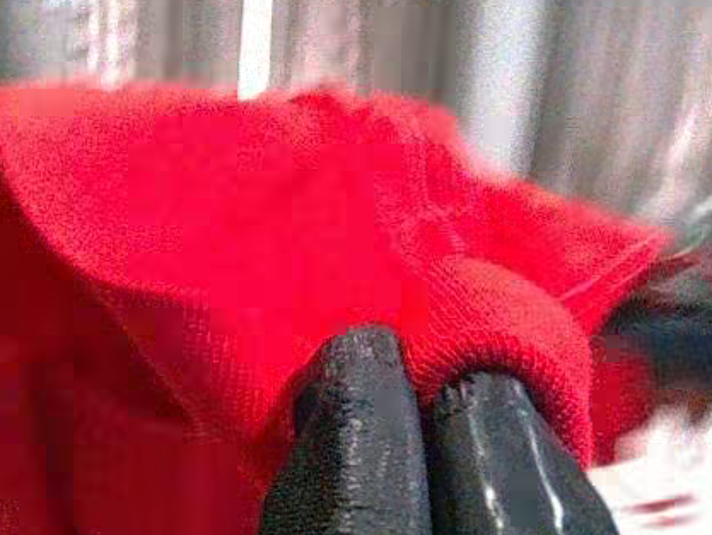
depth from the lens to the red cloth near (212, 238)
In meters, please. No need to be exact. About 0.11m from the camera.
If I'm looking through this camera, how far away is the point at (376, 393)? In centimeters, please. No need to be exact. It's about 7cm away.
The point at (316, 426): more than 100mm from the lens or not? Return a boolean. False
